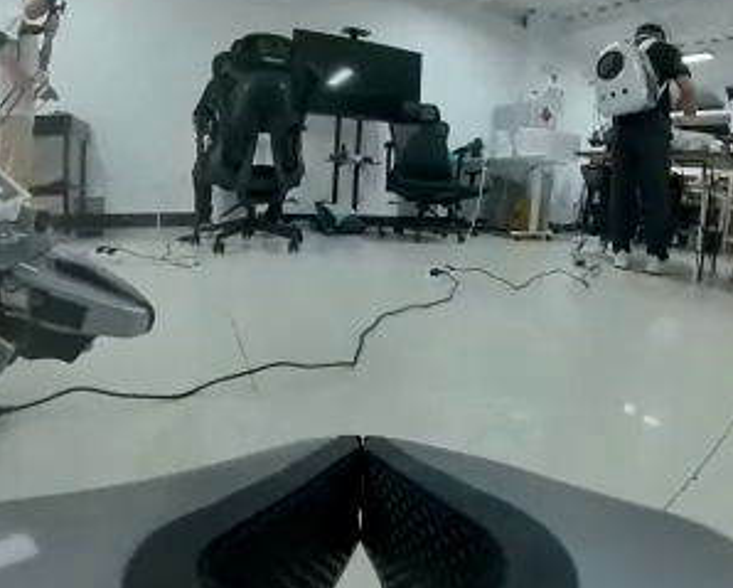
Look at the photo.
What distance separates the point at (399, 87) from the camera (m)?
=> about 3.063 m
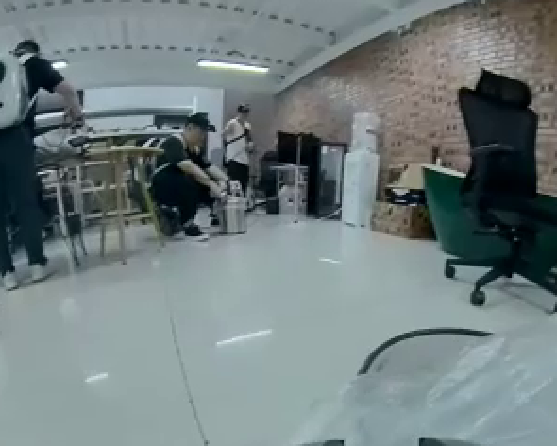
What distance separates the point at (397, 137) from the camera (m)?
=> about 3.120 m
